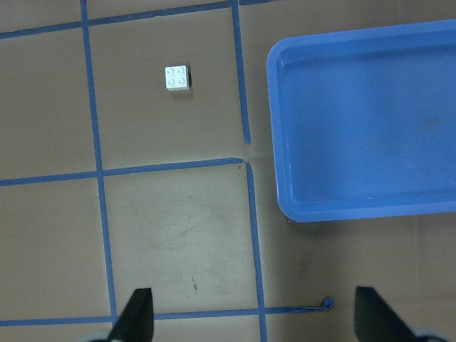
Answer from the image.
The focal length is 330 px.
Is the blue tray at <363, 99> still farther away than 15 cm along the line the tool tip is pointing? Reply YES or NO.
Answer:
YES
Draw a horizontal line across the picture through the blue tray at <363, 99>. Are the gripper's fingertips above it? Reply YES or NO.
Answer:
NO
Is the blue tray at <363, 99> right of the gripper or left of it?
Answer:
right
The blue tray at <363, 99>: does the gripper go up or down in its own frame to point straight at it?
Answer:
up
